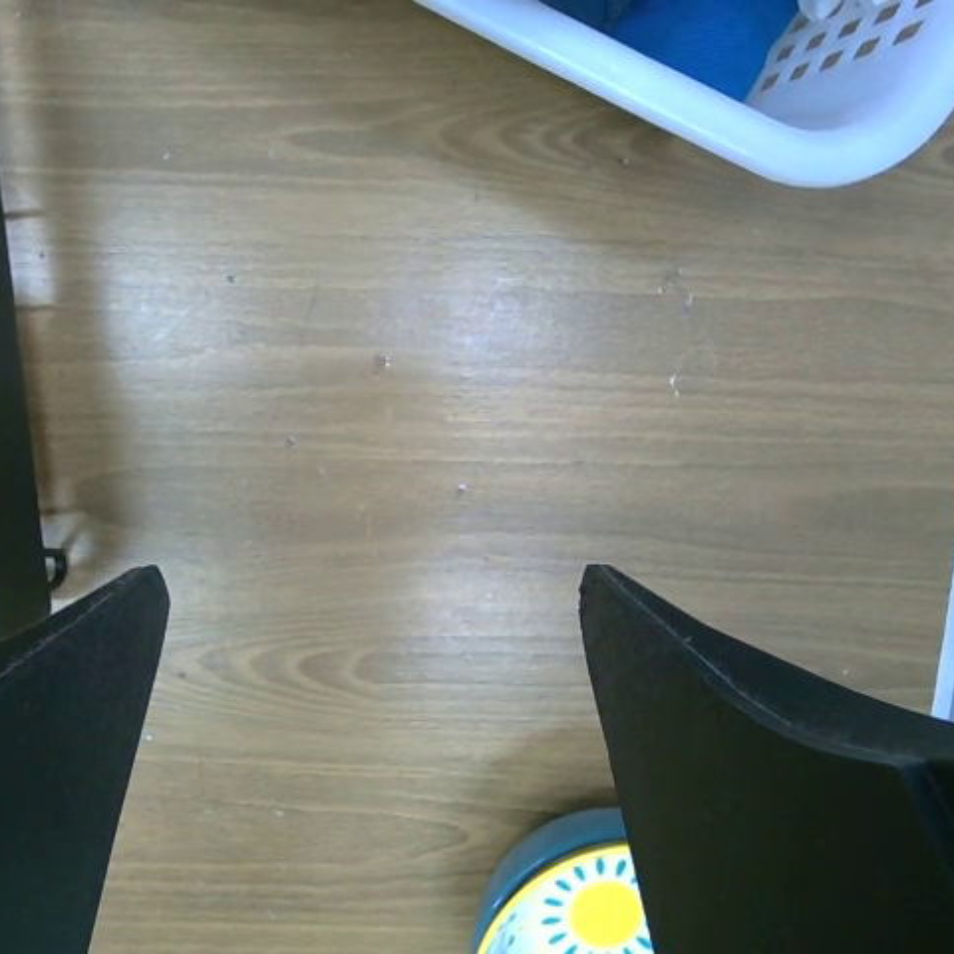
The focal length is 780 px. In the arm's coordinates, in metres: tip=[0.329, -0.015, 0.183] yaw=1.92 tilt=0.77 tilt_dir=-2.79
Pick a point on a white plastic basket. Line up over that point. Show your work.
White plastic basket: pixel (857, 88)
Spot straight below the gripper: (386, 486)
Error right in the image: about 0.133 m
Error up in the image: about 0.119 m
Image right, in the arm's axes = (cos(yaw), sin(yaw)) = (cos(1.92), sin(1.92)) = (-0.342, 0.940)
Image up, in the arm's axes = (-sin(yaw), cos(yaw)) = (-0.940, -0.342)
Move = error right * image right + error up * image up = 0.133 * (-0.342, 0.940) + 0.119 * (-0.940, -0.342) = (-0.157, 0.084) m
Target = tip + move = (0.329, -0.015) + (-0.157, 0.084) = (0.172, 0.069) m
Length of the move = sqrt((-0.157)^2 + 0.084^2) = 0.178 m
Lined up before the move (within 0.02 m)? 0.178 >= 0.02, so no
